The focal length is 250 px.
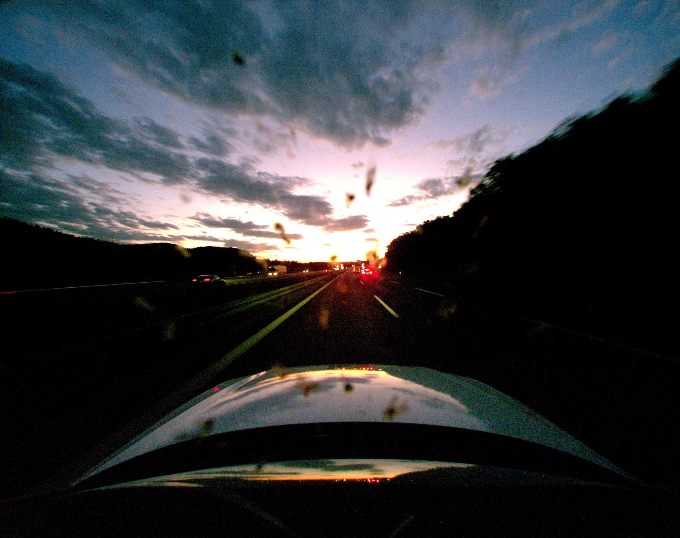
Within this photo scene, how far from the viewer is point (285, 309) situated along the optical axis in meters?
9.98

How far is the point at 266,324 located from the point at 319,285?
54.5 feet

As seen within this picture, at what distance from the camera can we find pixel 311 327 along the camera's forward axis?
663 cm

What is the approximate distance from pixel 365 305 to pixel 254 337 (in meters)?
5.59

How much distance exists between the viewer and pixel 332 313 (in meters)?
8.81

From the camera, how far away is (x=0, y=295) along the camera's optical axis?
15.6 meters

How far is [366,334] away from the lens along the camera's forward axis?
19.4ft

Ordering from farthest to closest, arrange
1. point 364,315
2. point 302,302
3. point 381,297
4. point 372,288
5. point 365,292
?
1. point 372,288
2. point 365,292
3. point 381,297
4. point 302,302
5. point 364,315

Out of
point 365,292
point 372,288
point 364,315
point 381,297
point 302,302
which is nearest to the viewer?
point 364,315

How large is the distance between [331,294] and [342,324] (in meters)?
8.24

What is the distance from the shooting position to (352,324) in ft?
23.0

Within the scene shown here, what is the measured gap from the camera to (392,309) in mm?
9409

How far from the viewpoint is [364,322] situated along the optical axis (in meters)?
7.28

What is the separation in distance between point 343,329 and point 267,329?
1.96 m

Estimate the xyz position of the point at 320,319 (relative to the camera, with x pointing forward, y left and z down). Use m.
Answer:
(7.67, 0.73, 1.55)

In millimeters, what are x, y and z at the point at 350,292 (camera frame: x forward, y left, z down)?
(16523, -388, 1607)

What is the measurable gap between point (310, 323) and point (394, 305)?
4.45 metres

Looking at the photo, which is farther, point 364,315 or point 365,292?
point 365,292

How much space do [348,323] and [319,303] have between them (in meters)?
4.61

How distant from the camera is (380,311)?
29.5 ft

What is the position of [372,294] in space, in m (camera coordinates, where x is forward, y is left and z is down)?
(14.89, -1.66, 1.58)

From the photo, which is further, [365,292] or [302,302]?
[365,292]

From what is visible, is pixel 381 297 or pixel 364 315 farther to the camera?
pixel 381 297
